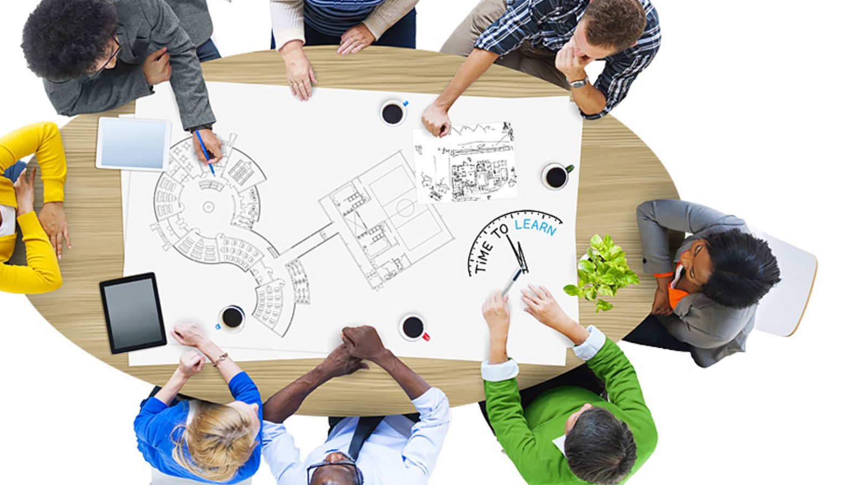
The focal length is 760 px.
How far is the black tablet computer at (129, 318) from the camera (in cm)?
271.5
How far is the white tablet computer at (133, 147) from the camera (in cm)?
273.4
